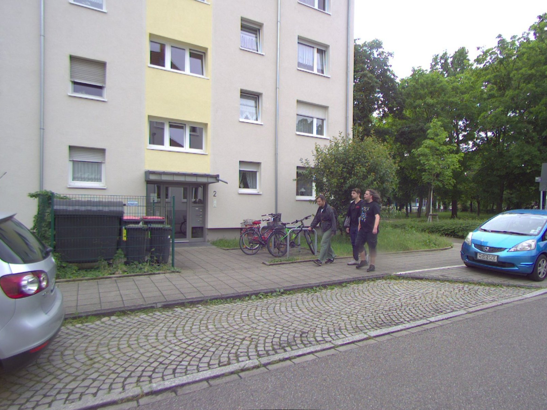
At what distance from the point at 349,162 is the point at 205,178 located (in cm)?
499

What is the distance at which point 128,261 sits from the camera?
705cm

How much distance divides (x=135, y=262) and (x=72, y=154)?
5.81 meters

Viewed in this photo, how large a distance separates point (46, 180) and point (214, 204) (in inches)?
208

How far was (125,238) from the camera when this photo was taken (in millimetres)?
7073

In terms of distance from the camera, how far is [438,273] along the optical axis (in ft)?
24.2

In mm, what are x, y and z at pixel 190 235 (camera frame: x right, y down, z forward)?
(-3538, 1243, 14513)

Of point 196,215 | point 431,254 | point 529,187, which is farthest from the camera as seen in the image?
point 529,187

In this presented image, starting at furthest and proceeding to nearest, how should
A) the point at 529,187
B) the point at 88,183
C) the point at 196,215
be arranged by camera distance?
the point at 529,187 > the point at 196,215 > the point at 88,183

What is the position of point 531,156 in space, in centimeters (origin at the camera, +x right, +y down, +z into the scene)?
(1737, -313, 2203)

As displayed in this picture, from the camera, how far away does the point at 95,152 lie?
36.8ft

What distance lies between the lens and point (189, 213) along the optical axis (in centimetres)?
1283

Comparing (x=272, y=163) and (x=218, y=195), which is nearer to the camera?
(x=218, y=195)

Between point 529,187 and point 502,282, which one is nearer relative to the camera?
point 502,282

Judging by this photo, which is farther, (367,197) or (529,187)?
(529,187)

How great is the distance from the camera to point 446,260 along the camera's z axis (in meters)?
8.98

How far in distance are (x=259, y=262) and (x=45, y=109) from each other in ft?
26.2

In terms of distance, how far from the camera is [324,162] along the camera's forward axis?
11.8 m

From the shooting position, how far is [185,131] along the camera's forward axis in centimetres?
1269

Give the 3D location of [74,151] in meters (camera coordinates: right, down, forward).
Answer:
(-6.31, -1.63, 10.94)

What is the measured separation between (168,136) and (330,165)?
25.0ft

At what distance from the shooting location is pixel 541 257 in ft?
24.0

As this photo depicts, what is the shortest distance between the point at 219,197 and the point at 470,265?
8.67 metres
